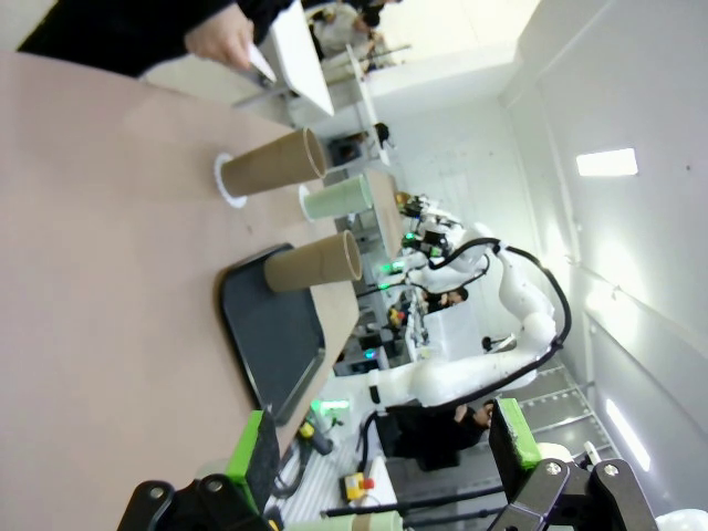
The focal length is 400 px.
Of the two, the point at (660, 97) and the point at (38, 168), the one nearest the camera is the point at (38, 168).
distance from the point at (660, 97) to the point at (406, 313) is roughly 223 cm
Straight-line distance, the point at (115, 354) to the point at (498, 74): 445 cm.
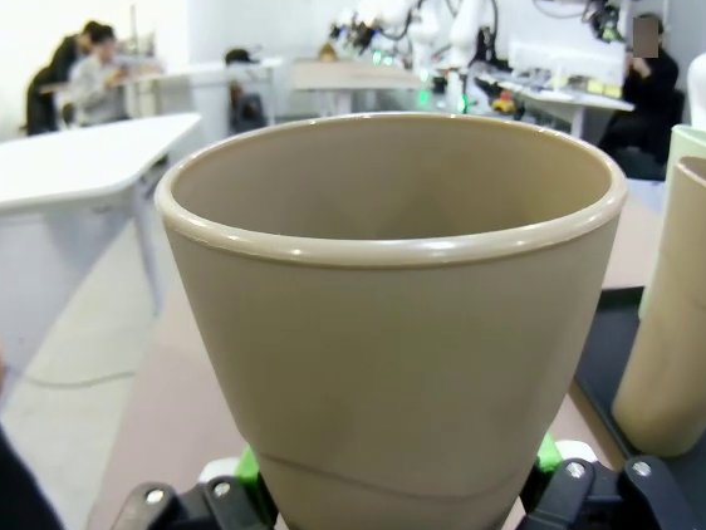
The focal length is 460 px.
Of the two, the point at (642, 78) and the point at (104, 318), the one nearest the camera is the point at (104, 318).
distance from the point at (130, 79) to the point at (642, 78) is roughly 320 cm
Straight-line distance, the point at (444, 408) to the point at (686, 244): 17 cm.
